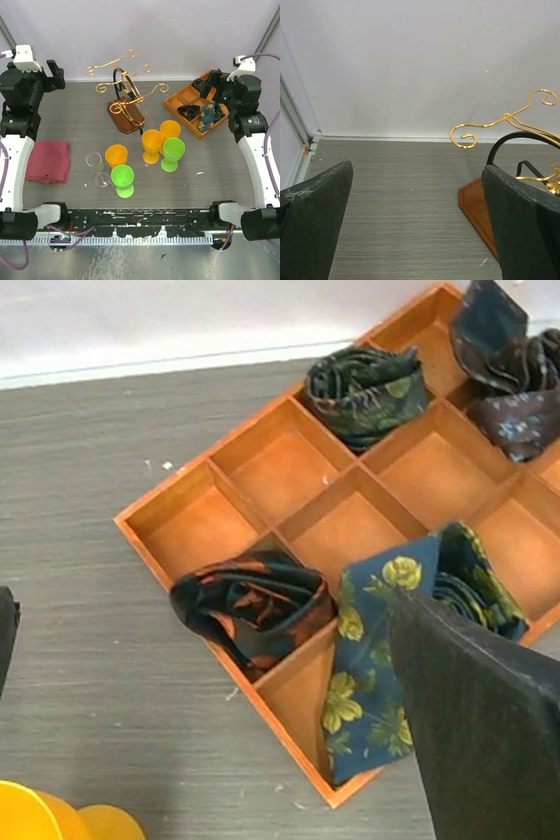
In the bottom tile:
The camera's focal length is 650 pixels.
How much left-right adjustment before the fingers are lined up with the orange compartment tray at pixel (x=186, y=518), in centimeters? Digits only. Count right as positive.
-1.6
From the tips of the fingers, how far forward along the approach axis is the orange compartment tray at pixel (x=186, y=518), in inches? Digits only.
10.6
